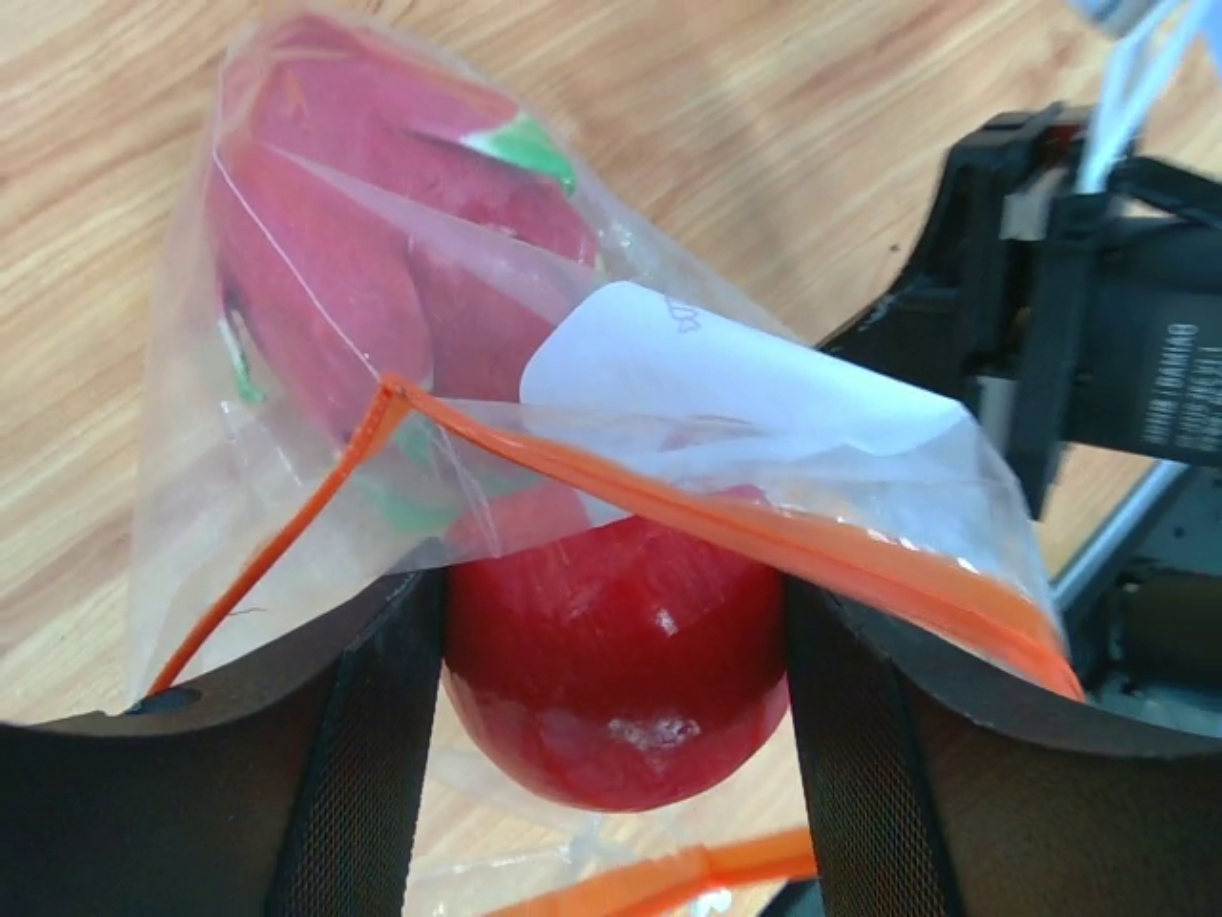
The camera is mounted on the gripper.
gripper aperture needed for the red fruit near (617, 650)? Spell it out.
Six centimetres.
